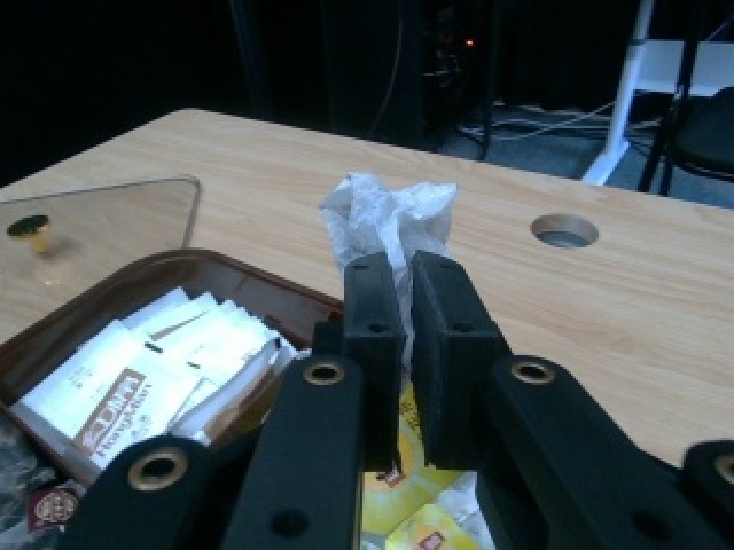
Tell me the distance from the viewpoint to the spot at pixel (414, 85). 1.59m.
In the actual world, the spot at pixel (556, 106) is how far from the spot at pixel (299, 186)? 1.88m.
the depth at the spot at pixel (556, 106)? 2.06m.
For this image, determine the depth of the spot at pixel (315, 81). 1.68m.
